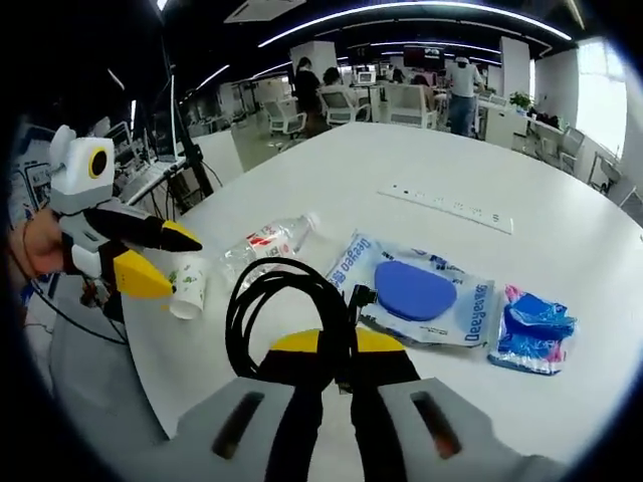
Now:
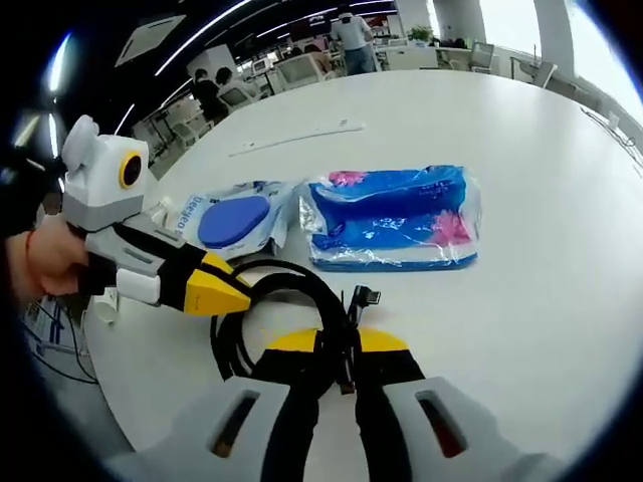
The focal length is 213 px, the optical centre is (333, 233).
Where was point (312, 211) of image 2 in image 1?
[503, 324]
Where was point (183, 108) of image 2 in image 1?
[274, 87]
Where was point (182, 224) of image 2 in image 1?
[345, 265]
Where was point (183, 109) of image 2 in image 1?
[273, 88]
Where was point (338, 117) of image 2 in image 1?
[487, 206]
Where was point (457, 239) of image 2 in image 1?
[554, 360]
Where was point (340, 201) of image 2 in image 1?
[518, 322]
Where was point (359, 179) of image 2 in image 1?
[518, 297]
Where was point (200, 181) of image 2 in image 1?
[341, 205]
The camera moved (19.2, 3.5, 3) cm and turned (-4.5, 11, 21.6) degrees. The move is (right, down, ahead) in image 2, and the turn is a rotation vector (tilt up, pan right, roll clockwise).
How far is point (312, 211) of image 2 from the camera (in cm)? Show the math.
In image 1: (503, 324)
Lens distortion: too large to triangulate
Estimated depth ≈ 17.3 cm
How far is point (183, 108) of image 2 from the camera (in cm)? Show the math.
In image 1: (274, 87)
Lens distortion: too large to triangulate
Estimated depth ≈ 346.8 cm
